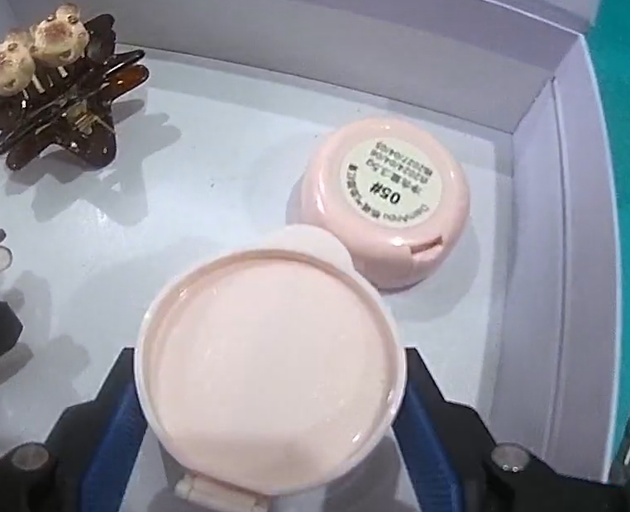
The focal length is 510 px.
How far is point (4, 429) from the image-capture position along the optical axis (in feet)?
0.419

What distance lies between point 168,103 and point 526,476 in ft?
0.524

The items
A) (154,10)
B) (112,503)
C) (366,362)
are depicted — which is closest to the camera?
(112,503)

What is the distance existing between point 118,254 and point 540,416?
0.129 metres

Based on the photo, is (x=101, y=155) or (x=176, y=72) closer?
(x=101, y=155)

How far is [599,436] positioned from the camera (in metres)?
0.089

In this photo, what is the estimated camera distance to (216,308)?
103 millimetres

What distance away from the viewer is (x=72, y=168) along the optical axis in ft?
0.521

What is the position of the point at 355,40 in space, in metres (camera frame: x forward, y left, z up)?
(0.164, -0.015, 0.073)

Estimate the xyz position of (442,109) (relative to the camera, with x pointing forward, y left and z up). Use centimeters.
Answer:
(18.0, -4.8, 5.3)

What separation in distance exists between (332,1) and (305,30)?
16 mm

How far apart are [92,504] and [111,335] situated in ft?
0.250

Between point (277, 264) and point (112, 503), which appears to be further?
point (277, 264)

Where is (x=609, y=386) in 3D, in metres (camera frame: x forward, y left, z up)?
(0.092, -0.062, -0.028)

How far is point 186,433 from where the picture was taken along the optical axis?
0.306 ft

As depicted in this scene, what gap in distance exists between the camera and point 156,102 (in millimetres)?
172

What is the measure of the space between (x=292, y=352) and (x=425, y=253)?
0.057 m

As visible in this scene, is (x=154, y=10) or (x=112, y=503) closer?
(x=112, y=503)

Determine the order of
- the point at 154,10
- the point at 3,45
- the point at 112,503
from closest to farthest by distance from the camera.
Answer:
1. the point at 112,503
2. the point at 3,45
3. the point at 154,10

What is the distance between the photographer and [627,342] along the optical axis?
0.162 meters

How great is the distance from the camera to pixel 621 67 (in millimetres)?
216

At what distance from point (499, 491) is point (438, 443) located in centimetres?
1.5

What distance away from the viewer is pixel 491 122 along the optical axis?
17.8cm
